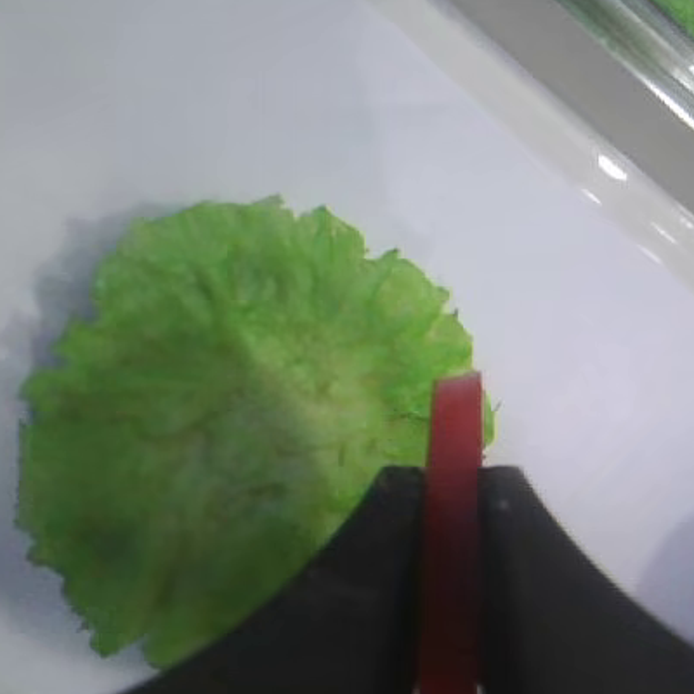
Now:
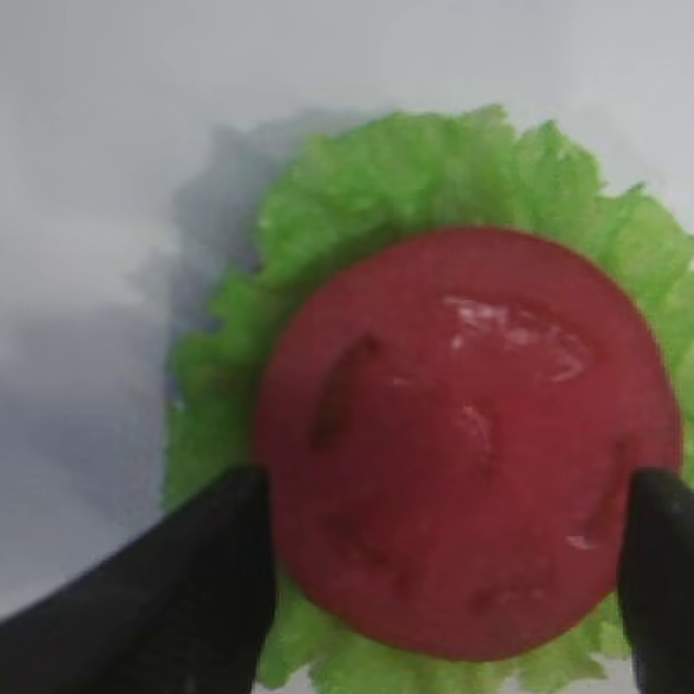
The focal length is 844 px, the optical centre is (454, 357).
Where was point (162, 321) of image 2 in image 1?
[21, 368]
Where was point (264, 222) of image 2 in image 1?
[99, 284]
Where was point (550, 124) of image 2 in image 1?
[322, 207]
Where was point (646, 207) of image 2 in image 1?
[401, 267]
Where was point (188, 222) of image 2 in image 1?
[43, 290]
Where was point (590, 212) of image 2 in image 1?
[357, 271]
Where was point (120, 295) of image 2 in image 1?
out of view
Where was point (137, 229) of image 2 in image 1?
[2, 296]
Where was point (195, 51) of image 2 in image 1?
[48, 162]
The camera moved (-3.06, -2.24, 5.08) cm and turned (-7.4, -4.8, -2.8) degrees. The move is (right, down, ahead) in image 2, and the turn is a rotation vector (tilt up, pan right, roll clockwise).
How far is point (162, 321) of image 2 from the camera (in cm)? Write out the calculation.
In image 1: (21, 368)
Lens distortion: small
Without the rotation = (21, 368) rotated by (7.4, 4.8, 2.8) degrees = (106, 241)
Disparity in y = 241 − 321 = -80 px
Pixels from centre = 241 − 357 = -116 px
Depth = (focal length × move down − pixels from centre × move ahead) / disparity = (844 × (-2.24) − (-116) × 5.08) / (-80) = (-1890.56 − (-589.28)) / (-80) = -1301.28 / (-80) = 16.3 cm
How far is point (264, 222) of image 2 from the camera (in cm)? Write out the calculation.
In image 1: (99, 284)
Lens distortion: small
Without the rotation = (99, 284) rotated by (7.4, 4.8, 2.8) degrees = (180, 161)
Disparity in x = 180 − 264 = -84 px
Pixels from centre = 180 − 454 = -274 px
Depth = (focal length × move right − pixels from centre × move ahead) / disparity = (844 × (-3.06) − (-274) × 5.08) / (-84) = (-2582.64 − (-1391.92)) / (-84) = -1190.72 / (-84) = 14.2 cm
